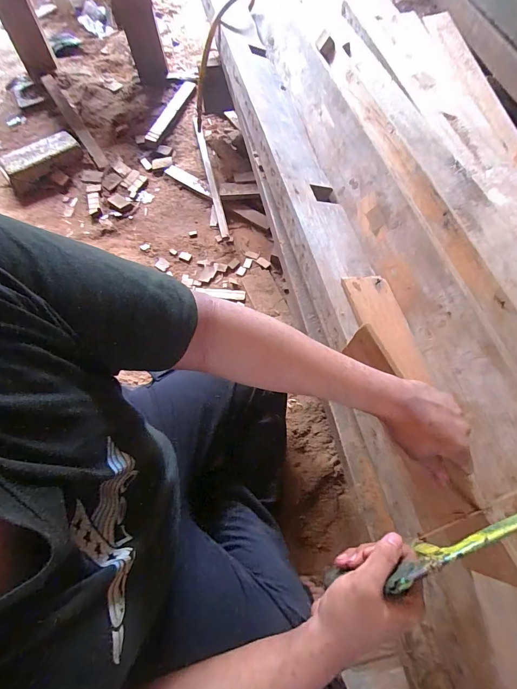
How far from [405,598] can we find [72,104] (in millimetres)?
1963

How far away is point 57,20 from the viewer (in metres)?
1.773

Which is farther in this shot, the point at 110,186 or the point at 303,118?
the point at 110,186

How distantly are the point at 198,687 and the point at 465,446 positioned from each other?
1.206ft

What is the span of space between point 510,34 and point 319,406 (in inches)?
49.67

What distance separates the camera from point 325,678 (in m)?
0.281

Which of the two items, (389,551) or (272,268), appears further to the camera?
(272,268)

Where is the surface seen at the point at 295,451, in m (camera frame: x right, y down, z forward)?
(0.092, 0.270, 0.843)

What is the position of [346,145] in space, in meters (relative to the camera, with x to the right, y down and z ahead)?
(0.212, -0.478, 0.803)

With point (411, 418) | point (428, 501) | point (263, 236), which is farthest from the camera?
point (263, 236)

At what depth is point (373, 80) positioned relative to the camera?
92.8 cm

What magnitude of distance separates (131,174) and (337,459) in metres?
1.229

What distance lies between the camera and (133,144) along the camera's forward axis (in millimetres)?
1336

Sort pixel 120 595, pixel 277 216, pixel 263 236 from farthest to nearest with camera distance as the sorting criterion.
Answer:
pixel 263 236, pixel 277 216, pixel 120 595

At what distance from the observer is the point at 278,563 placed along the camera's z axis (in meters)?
0.607

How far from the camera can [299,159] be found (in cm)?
81.6

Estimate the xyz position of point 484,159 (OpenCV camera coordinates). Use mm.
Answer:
(562, -460, 835)

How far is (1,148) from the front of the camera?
4.508ft

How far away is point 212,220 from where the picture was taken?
46.08 inches

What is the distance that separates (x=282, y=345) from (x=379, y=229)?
482 millimetres

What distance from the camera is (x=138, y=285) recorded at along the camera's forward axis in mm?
303

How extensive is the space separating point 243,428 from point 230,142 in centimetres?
115.0

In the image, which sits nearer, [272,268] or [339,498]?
[339,498]
